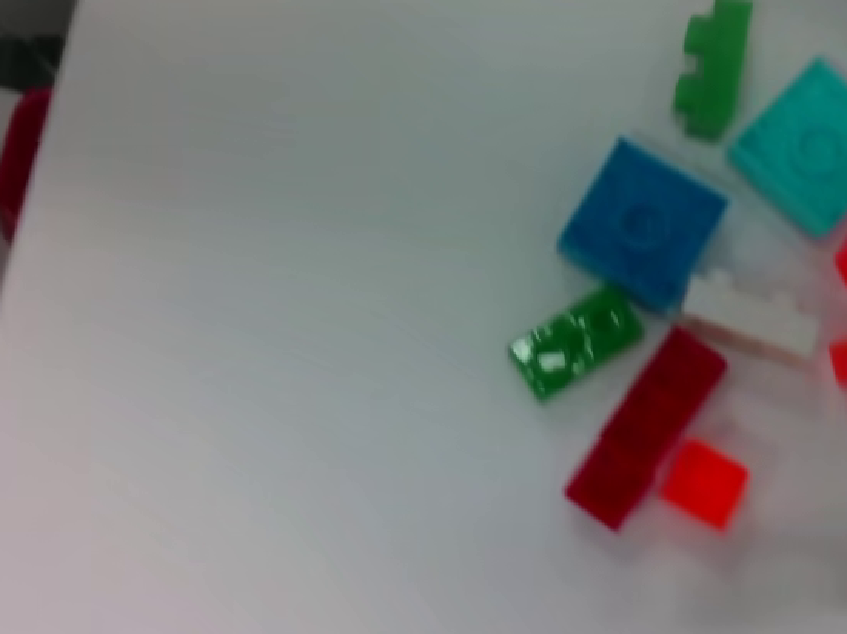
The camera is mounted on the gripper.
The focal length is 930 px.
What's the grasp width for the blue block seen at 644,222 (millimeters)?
32 millimeters, roughly.
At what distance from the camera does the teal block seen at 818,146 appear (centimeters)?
23.4 centimeters from the camera.
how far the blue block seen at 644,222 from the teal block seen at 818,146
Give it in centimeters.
Just about 4.8 centimeters.
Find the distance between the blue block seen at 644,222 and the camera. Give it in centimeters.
23.0 centimeters or so.
